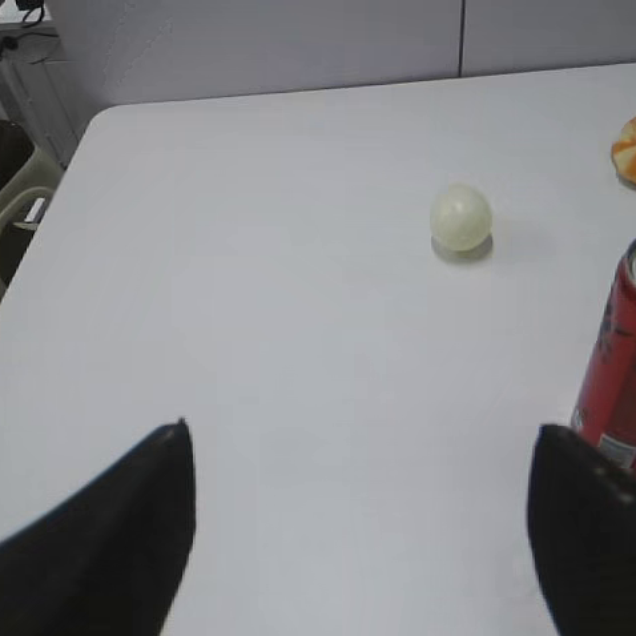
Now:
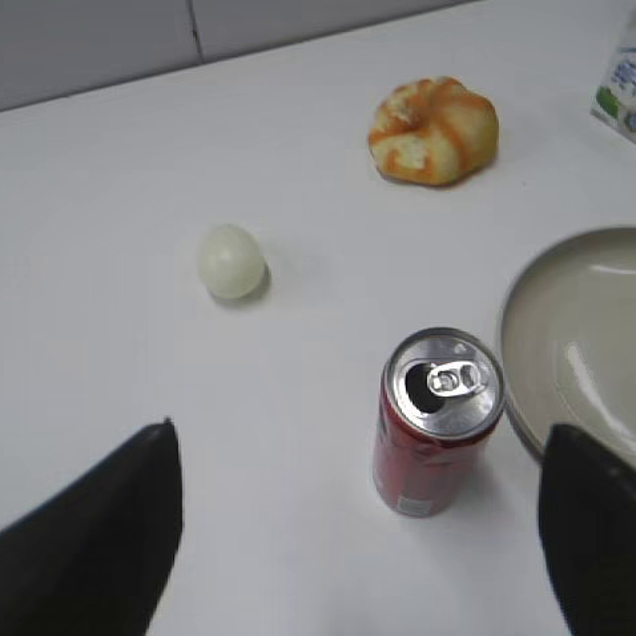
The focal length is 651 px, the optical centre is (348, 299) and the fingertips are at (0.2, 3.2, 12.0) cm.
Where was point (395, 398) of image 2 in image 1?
[634, 275]
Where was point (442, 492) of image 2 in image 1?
out of view
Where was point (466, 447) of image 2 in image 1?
out of view
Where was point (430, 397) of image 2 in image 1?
out of view
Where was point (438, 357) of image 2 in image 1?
out of view
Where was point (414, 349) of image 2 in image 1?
out of view
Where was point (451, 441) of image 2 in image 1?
out of view
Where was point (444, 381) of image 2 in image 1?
out of view
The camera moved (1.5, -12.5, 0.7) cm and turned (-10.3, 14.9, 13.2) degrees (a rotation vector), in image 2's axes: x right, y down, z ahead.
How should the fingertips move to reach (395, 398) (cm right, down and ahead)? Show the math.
Match in image 1: (634, 275)
Lens distortion: small
Corrected for the turn = (634, 275) rotated by (10.3, -14.9, -13.2) degrees = (430, 119)
Parallax in y = 119 - 398 = -279 px
Pixels from centre = 119 - 299 = -180 px
Depth = (focal length × move down - pixels from centre × move ahead) / parallax = (651 × (-12.5) - (-180) × 0.7) / (-279) = (-8137.5 - (-126)) / (-279) = -8011.5 / (-279) = 28.7 cm
Right of the camera = (x - centre x) × depth / focal length = (395 - 348) × 28.7 / 651 = 2.1 cm
Down from the camera = (y - centre y) × depth / focal length = (398 - 299) × 28.7 / 651 = 4.4 cm
From the fingertips = (right, down, depth) - fingertips = (2.1, 4.4, 28.7) - (0.2, 3.2, 12.0) = (1.9, 1.2, 16.7) cm
If I closed now, would that point be between the fingertips? no
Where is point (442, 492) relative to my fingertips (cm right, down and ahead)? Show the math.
Match in image 1: out of view, so can't triangulate
Depth ≈ 35.0 cm
Right of the camera = (x - centre x) × depth / focal length = (442 - 348) × 35.0 / 651 = 5.1 cm
Down from the camera = (y - centre y) × depth / focal length = (492 - 299) × 35.0 / 651 = 10.4 cm
From the fingertips = (right, down, depth) - fingertips = (5.1, 10.4, 35.0) - (0.2, 3.2, 12.0) = (4.9, 7.2, 23.0) cm
If I closed now, would that point be between the fingertips? no
